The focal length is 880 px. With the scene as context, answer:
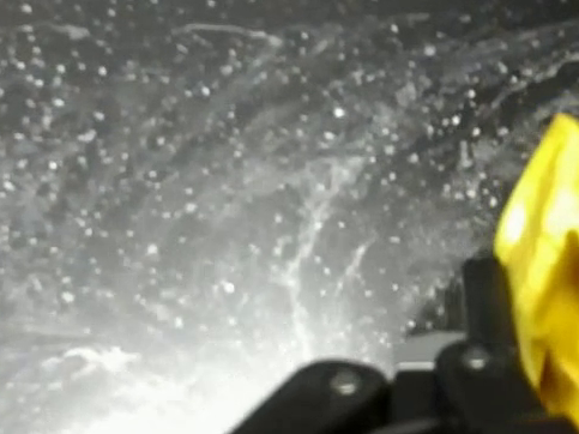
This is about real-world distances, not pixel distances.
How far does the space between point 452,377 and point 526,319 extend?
0.037m

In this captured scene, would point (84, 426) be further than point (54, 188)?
Yes

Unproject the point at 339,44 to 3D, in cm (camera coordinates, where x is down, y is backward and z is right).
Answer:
(-3.4, -17.5, 1.0)

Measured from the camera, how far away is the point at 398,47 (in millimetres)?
172

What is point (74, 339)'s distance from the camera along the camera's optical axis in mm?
220

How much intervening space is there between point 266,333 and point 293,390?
88mm

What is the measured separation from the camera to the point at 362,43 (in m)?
0.173

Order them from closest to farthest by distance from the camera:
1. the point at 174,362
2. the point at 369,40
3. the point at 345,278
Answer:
the point at 369,40
the point at 345,278
the point at 174,362

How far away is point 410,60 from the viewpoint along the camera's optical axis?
0.172m

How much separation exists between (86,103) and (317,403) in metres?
0.103

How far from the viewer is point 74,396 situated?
0.746 ft

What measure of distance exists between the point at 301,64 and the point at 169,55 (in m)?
0.027

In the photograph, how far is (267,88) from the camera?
0.598 ft

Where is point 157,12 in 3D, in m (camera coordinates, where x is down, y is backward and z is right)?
(-0.041, -0.182, -0.025)

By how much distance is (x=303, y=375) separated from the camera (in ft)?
0.396

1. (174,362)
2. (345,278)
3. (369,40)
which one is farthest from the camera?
(174,362)

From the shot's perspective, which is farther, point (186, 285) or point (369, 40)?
point (186, 285)

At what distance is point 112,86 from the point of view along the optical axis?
191 mm

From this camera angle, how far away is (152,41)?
0.605 ft

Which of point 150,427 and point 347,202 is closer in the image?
point 347,202

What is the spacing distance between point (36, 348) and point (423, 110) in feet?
0.369

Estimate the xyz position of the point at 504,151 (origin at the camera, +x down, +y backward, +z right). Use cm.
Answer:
(-1.3, -17.5, 4.4)
